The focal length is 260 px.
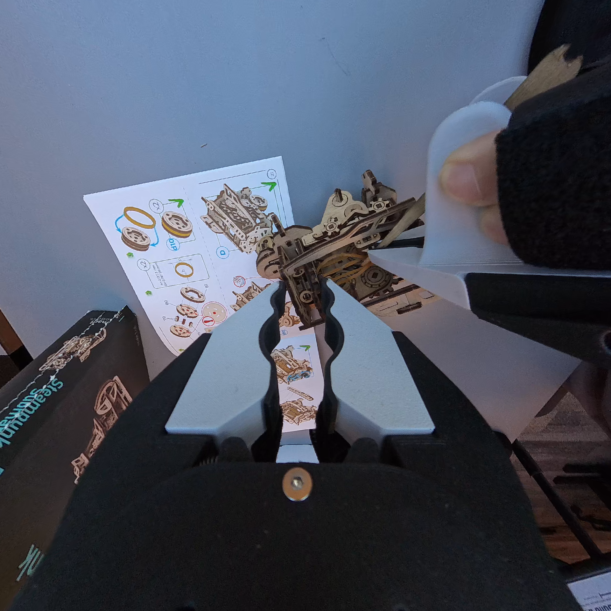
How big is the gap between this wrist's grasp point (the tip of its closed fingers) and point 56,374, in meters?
0.160

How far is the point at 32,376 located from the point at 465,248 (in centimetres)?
23.8

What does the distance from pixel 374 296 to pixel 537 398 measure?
0.310m

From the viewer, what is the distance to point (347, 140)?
168 millimetres

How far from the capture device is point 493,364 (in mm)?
285

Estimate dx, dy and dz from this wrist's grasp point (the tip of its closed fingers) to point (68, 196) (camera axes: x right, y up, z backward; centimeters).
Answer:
(-16.4, 6.1, -2.5)

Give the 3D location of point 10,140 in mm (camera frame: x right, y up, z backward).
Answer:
(-183, 103, -160)

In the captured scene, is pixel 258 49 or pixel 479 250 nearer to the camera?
pixel 479 250

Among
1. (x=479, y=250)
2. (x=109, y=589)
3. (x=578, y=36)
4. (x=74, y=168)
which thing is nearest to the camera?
(x=109, y=589)

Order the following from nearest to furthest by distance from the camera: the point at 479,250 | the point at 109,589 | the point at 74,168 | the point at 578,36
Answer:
the point at 109,589 < the point at 479,250 < the point at 578,36 < the point at 74,168

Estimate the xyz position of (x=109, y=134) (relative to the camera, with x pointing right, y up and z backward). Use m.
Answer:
(-0.122, 0.107, -0.160)

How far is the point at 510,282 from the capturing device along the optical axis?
71 millimetres

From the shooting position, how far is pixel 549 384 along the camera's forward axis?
0.305m

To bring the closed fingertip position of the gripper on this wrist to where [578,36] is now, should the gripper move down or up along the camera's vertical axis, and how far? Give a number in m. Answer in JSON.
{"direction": "up", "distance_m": 0.126}

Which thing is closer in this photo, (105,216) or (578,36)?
(578,36)

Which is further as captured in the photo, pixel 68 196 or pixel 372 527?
pixel 68 196

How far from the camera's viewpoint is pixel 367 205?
158 mm

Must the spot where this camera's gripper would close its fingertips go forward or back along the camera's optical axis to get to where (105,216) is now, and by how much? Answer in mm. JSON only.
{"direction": "forward", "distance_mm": 33}

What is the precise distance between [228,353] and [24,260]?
0.230 meters

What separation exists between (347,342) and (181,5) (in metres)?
0.192

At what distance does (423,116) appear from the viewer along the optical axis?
16.3 cm

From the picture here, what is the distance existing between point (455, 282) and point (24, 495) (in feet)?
0.744

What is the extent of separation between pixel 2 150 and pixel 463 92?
29.0 centimetres

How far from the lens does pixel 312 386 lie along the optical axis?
286mm

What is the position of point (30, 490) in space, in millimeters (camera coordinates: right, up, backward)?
(-145, -97, -135)

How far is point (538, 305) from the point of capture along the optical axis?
67 millimetres

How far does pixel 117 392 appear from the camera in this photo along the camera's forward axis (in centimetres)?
21.0
